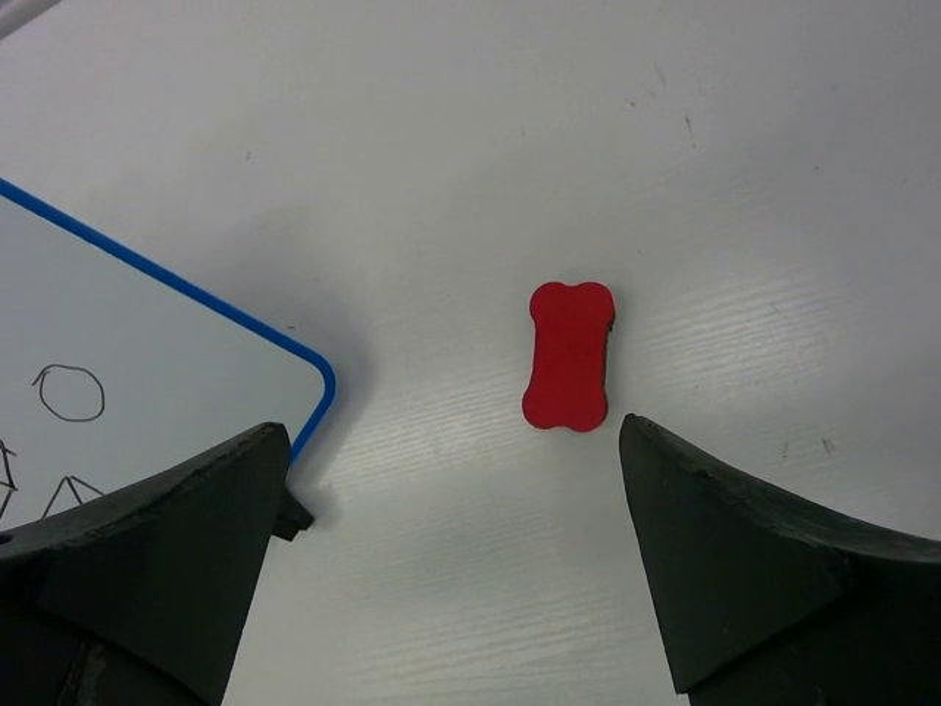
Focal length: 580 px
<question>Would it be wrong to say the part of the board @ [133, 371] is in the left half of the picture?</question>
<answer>No</answer>
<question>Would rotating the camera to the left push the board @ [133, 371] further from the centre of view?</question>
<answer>No</answer>
